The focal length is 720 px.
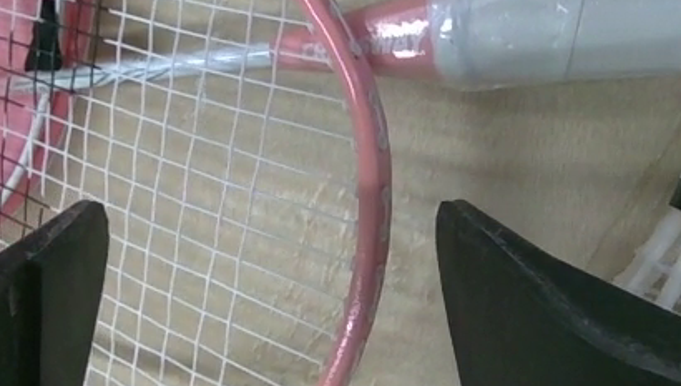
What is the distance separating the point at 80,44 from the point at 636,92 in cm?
16.1

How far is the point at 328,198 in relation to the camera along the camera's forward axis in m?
0.205

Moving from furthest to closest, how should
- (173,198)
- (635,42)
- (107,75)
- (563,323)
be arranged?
(173,198), (107,75), (635,42), (563,323)

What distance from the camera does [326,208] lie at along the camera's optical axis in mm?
205

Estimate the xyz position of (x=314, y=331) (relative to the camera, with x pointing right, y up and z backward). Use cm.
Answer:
(-0.8, -4.1, -21.8)

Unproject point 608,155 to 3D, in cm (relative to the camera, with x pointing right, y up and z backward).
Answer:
(6.1, 0.9, -16.9)

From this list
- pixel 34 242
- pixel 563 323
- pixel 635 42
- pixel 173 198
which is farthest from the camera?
pixel 173 198

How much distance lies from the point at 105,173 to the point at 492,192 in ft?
0.428

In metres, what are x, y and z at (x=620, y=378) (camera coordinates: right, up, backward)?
(0.027, -0.018, -0.075)

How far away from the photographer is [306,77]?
198 millimetres

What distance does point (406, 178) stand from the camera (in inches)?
7.60

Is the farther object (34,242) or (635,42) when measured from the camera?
(635,42)

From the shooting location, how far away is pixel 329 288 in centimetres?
21.2

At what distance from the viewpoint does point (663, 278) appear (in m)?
0.158

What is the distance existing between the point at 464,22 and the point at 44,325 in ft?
0.314

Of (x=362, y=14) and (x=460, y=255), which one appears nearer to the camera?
(x=460, y=255)

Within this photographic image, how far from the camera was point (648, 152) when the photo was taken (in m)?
0.165

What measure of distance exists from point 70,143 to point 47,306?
0.489 feet

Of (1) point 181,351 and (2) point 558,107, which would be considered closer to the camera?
(2) point 558,107

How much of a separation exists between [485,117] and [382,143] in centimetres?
3.6

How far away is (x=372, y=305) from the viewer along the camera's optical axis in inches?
6.40

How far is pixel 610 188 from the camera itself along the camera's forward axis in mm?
171

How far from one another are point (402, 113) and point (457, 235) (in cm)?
6.0
